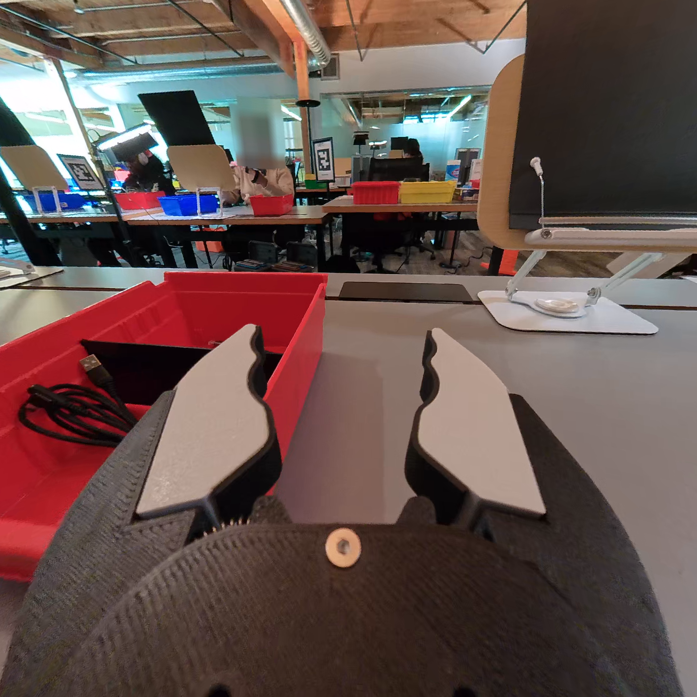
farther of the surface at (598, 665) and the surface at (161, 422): The surface at (161, 422)
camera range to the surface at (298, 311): 37.0 cm
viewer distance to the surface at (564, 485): 6.3 cm
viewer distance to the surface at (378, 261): 241.8 cm
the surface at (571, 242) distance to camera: 36.4 cm
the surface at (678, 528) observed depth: 19.7 cm
